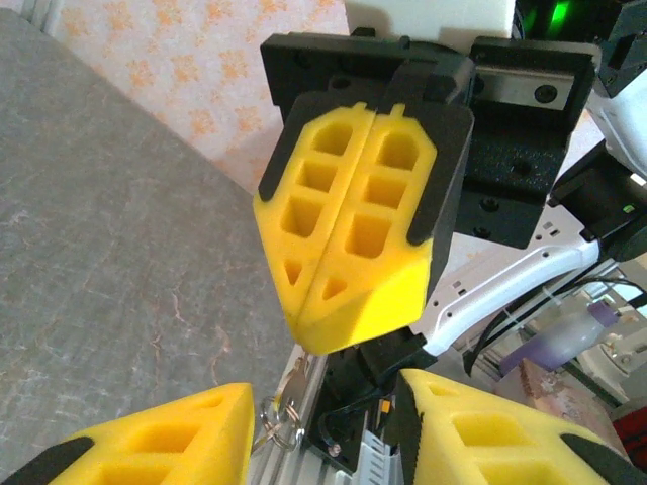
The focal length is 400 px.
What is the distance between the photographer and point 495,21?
0.385ft

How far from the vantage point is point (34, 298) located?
359mm

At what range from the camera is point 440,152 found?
0.321 feet

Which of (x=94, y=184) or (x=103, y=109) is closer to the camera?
(x=94, y=184)

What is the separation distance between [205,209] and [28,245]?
0.256m

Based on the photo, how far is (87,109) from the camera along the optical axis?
1.998 ft

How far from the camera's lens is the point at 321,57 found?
0.126 metres

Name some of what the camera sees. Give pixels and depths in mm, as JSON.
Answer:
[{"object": "key", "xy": [283, 404], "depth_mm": 436}]

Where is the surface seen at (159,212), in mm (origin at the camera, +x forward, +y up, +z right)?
(545, 42, -219)

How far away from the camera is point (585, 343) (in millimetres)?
761

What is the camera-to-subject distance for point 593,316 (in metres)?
0.757

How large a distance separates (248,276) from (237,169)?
0.916 feet

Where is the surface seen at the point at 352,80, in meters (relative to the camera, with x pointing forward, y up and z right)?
(0.120, 0.049, 0.010)

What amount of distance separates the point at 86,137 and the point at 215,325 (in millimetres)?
338

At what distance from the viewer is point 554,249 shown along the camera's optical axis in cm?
37.8

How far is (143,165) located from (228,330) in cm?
29.9

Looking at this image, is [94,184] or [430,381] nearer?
[430,381]
